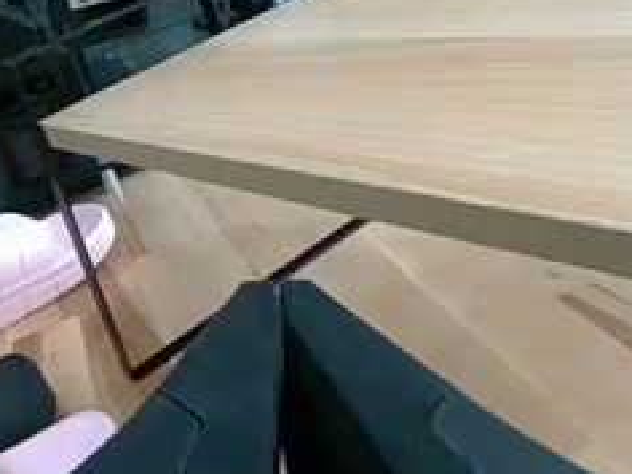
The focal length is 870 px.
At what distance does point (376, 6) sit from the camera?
41.9 centimetres

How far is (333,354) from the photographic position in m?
0.084

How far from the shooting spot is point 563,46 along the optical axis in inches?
11.61

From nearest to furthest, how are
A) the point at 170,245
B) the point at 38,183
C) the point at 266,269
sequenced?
1. the point at 266,269
2. the point at 170,245
3. the point at 38,183

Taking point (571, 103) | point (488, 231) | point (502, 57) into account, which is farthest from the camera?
point (502, 57)

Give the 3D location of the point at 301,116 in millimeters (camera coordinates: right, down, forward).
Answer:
(-6, -42, 304)

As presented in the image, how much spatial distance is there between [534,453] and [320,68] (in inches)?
11.71

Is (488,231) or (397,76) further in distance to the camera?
(397,76)

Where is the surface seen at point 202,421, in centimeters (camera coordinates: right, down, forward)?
(-0.9, 1.4, 6.9)

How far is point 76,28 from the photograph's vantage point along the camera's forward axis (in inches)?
21.84

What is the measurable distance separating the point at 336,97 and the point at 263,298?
0.724 feet

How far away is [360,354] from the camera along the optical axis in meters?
0.084

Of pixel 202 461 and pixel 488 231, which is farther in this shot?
pixel 488 231

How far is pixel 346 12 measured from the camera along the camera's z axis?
0.423 m

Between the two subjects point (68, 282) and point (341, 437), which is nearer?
point (341, 437)

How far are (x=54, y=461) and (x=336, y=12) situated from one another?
0.821 feet

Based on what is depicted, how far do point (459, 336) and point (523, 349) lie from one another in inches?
1.29

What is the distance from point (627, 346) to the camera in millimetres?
388

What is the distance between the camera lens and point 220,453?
0.211ft

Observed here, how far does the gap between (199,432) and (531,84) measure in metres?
0.227

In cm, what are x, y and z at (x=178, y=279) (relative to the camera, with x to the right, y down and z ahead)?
(-8.9, 2.7, 55.1)

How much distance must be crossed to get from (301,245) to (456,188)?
327 millimetres

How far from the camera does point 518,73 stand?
28.4 cm
